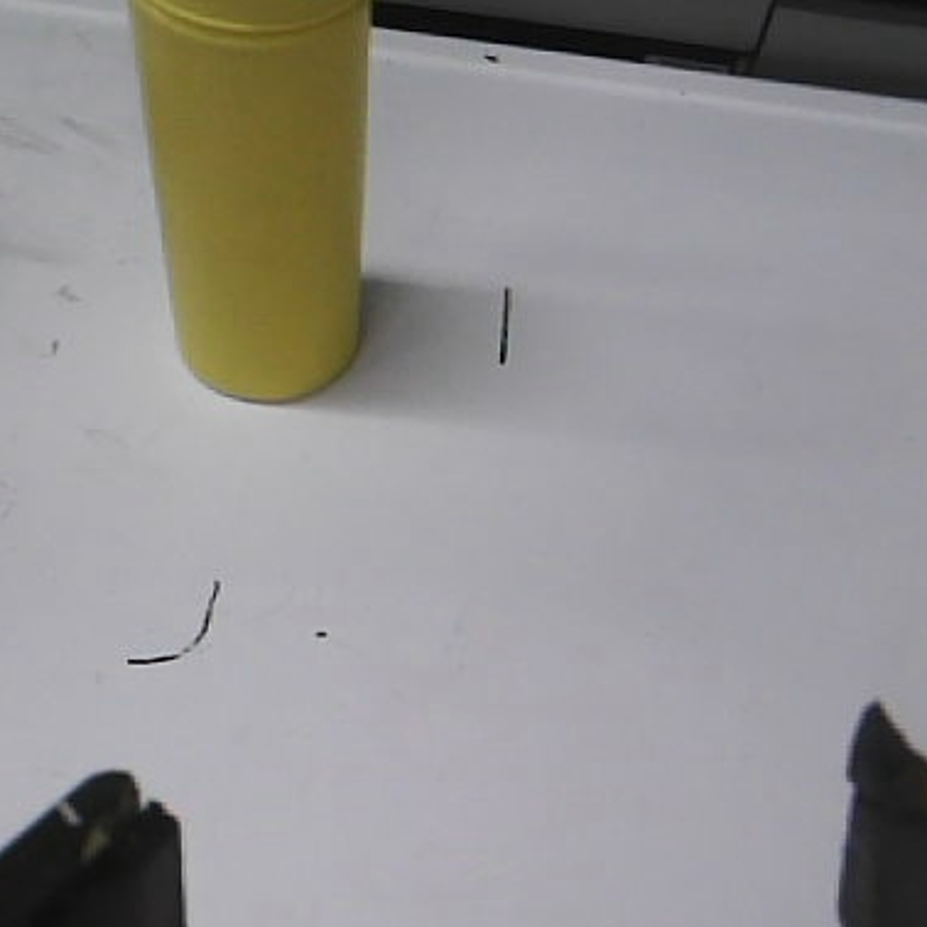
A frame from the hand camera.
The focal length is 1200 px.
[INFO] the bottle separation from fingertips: 10.0 in
